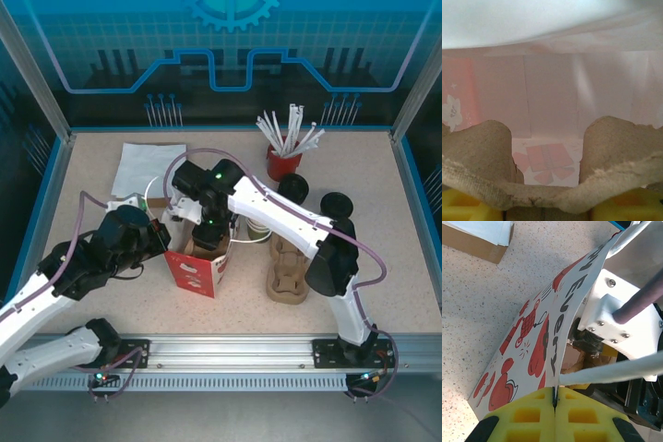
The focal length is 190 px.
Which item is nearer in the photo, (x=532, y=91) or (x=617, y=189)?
(x=617, y=189)

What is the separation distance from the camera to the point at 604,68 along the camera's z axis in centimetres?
16.1

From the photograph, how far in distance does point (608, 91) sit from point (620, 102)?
15 mm

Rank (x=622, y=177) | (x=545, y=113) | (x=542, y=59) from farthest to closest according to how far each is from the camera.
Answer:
(x=545, y=113) → (x=542, y=59) → (x=622, y=177)

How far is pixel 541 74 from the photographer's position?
0.548ft

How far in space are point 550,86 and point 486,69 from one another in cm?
6.0

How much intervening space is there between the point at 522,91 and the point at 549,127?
0.045 meters

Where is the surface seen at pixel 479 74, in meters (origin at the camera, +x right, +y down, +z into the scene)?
(-0.067, -0.034, 0.168)

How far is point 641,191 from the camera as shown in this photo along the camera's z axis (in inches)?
2.70

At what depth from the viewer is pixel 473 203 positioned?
2.59 inches

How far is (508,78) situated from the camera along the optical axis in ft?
0.558

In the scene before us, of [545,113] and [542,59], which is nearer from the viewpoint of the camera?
[542,59]

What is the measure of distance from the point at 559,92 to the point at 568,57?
0.032m

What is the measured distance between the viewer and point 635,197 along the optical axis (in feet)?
0.222

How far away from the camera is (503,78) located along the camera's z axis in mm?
170

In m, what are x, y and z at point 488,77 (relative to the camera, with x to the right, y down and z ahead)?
(-0.060, -0.031, 0.169)

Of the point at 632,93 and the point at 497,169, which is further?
the point at 632,93

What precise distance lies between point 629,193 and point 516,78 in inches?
5.23

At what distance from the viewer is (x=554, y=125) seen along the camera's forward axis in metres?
0.183

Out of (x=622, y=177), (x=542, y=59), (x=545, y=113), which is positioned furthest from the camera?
(x=545, y=113)

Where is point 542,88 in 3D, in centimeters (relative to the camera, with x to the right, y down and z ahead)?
(-0.9, -2.0, 17.3)

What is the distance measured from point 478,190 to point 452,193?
1.9 cm

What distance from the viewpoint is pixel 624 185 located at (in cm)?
5.3
